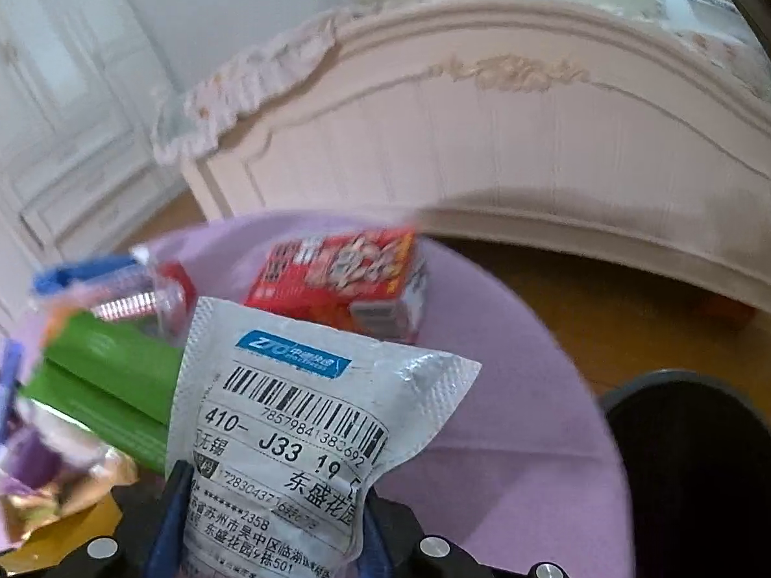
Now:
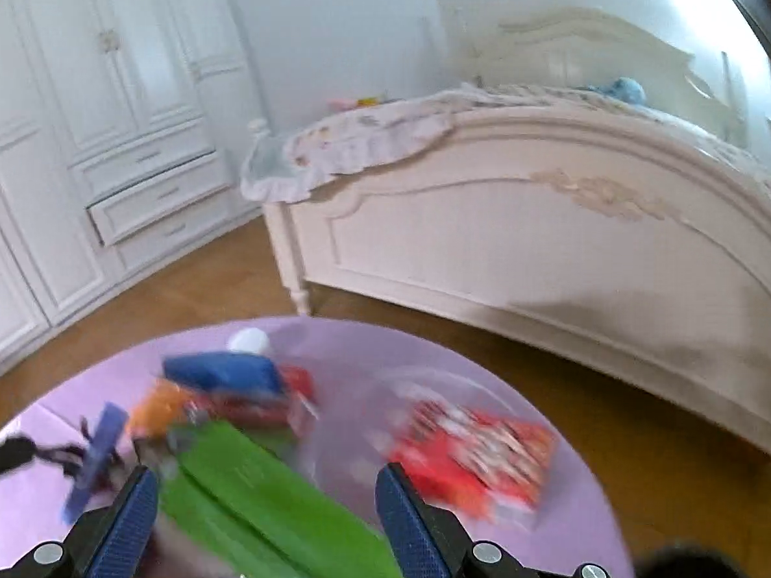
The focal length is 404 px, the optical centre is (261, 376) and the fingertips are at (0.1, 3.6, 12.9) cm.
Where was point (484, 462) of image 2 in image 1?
[339, 276]
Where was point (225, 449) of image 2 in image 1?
[79, 330]
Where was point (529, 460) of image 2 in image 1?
[388, 258]
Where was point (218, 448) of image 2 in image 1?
[73, 332]
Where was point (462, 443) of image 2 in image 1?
[315, 267]
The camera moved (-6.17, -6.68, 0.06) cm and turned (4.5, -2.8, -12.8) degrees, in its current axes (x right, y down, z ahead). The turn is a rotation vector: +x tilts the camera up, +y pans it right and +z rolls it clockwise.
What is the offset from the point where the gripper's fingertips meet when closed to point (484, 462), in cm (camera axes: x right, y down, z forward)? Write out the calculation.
Same point in image 1: (339, 276)
Lens distortion: too large to triangulate
Depth: about 18.2 cm
Right of the camera: about 11.5 cm
Down from the camera: about 4.5 cm
Offset = (right, down, depth) - fingertips = (11.5, 4.5, 18.2) - (0.1, 3.6, 12.9) = (11.4, 0.9, 5.3) cm
If I closed now, would that point be between the fingertips? no
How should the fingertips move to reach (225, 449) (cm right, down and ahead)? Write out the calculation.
Same point in image 1: (79, 330)
Lens distortion: small
Without the rotation = (79, 330) rotated by (-4.5, 2.8, 12.8) degrees = (114, 326)
Parallax in y = 326 - 449 = -123 px
Pixels from centre = 326 - 376 = -50 px
Depth = (focal length * move down - pixels from centre * move ahead) / parallax = (404 * (-6.68) - (-50) * 0.06) / (-123) = (-2698.72 - (-3)) / (-123) = -2695.72 / (-123) = 21.9 cm
Right of the camera = (x - centre x) * depth / focal length = (225 - 261) * 21.9 / 404 = -2.0 cm
Down from the camera = (y - centre y) * depth / focal length = (449 - 376) * 21.9 / 404 = 4.0 cm
Offset = (right, down, depth) - fingertips = (-2.0, 4.0, 21.9) - (0.1, 3.6, 12.9) = (-2.1, 0.4, 9.0) cm
If I closed now, would that point be between the fingertips? no
